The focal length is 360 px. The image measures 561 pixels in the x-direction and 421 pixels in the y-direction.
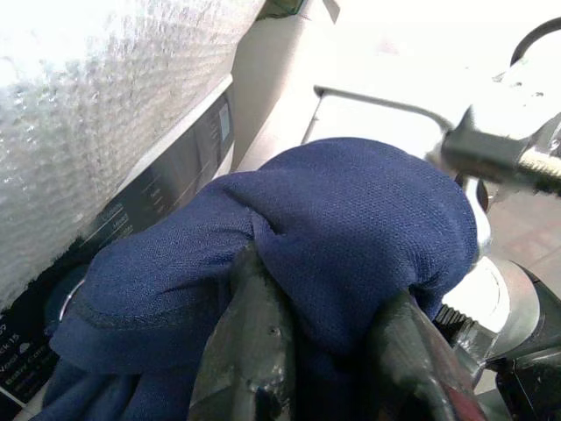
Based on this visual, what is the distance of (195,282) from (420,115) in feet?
0.24

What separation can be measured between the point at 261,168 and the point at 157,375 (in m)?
0.07

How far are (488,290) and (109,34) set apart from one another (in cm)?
25.6

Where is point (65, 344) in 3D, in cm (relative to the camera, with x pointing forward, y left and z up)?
(9.8, 6.1, -3.8)

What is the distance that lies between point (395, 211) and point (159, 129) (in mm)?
178

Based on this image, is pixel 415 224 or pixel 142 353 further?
pixel 142 353

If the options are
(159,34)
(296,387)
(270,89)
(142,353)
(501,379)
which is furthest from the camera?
(270,89)

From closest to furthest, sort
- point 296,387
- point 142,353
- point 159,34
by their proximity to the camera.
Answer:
point 296,387 < point 142,353 < point 159,34

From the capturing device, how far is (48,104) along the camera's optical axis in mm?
115

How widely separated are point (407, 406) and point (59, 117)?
132 mm

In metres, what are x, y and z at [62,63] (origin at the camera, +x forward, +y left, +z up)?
(0.112, 0.070, 0.046)

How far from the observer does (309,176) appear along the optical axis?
79 mm

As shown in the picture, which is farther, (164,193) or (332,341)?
(164,193)

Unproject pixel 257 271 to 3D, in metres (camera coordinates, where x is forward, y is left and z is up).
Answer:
(0.072, 0.005, -0.012)

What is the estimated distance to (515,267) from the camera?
0.875 feet

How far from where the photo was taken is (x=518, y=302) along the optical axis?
0.24 metres

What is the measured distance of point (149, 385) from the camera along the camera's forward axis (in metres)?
0.10

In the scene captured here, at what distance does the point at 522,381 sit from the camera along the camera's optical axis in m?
0.24

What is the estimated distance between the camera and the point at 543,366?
24.0 centimetres

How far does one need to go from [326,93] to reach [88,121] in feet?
0.30

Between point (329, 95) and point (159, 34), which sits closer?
point (329, 95)

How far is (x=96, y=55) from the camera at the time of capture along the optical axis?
123 mm

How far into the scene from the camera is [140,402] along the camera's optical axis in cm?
9.8
